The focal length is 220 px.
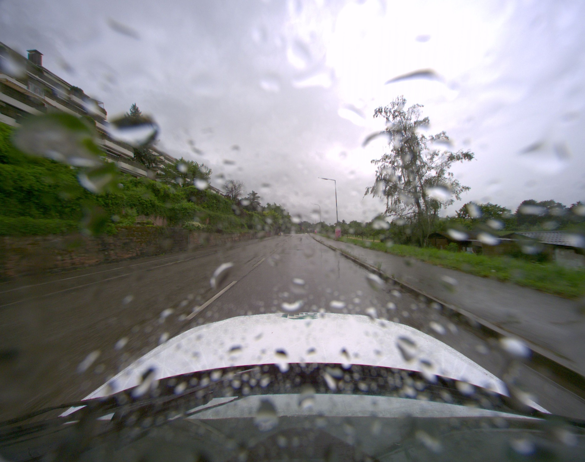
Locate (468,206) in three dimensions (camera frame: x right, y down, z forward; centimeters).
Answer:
(2472, -325, 3150)

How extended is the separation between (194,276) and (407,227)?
2387 cm

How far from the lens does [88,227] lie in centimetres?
988

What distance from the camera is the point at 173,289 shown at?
606 centimetres

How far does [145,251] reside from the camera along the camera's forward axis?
13.4 meters

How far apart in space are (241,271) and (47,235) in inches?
292

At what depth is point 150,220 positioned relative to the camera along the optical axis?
15396 mm

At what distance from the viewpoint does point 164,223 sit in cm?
1942

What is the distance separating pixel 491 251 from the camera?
14.3m

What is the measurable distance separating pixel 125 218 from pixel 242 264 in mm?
8201

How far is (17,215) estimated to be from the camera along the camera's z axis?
791 centimetres

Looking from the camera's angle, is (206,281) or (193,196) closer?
(206,281)

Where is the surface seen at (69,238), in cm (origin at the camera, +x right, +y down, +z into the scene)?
(-941, 35, 906)

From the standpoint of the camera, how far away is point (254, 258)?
41.7 feet

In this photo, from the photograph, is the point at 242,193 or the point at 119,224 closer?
the point at 119,224

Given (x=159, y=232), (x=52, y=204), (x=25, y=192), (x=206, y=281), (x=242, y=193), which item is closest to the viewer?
(x=206, y=281)

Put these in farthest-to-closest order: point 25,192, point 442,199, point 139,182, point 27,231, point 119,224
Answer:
1. point 442,199
2. point 139,182
3. point 119,224
4. point 25,192
5. point 27,231

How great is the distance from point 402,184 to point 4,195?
940 inches

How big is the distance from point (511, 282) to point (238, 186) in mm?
36404

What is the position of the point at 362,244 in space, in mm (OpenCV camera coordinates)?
(5226, 1149, 17394)

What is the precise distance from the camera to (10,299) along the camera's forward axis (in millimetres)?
2748

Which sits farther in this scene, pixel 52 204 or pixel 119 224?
pixel 119 224

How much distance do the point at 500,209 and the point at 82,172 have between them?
1573 inches
